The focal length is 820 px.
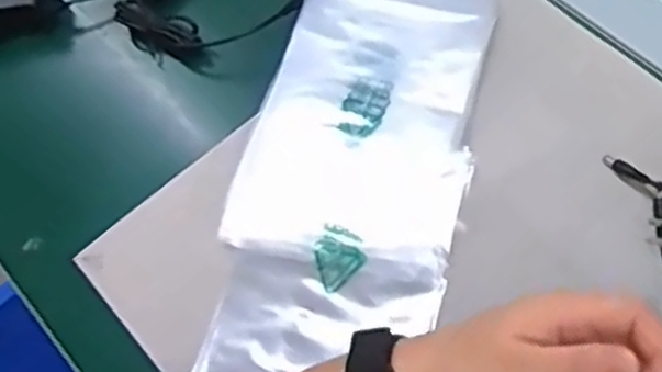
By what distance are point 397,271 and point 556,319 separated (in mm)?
158

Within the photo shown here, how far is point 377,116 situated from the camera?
0.558 metres

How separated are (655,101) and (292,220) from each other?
9.53 inches

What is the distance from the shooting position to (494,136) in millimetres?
522

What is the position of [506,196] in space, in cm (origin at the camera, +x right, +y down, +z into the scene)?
(11.0, 0.7, 50.5)

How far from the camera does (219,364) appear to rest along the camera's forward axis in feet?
1.680

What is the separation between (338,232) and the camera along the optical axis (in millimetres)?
524

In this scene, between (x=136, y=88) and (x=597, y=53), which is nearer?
(x=597, y=53)

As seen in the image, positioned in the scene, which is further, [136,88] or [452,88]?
[136,88]

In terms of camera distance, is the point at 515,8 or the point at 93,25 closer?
the point at 515,8

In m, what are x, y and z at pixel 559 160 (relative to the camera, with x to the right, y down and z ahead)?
(0.145, -0.016, 0.506)

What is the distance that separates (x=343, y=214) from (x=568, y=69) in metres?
0.175

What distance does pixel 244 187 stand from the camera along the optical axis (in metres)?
0.551

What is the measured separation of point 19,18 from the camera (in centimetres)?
65.9

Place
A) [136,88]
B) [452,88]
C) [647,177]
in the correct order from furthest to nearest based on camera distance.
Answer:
[136,88] > [452,88] > [647,177]

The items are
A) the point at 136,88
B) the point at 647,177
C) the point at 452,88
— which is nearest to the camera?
the point at 647,177

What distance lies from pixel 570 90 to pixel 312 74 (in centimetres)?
17.8

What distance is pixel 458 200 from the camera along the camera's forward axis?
1.684ft

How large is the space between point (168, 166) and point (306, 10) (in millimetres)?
147

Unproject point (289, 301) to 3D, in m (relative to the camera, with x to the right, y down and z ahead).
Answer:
(-0.024, 0.071, 0.524)

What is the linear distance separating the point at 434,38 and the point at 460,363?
0.271m

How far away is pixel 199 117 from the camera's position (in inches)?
23.80

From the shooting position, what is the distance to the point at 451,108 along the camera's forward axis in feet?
1.778
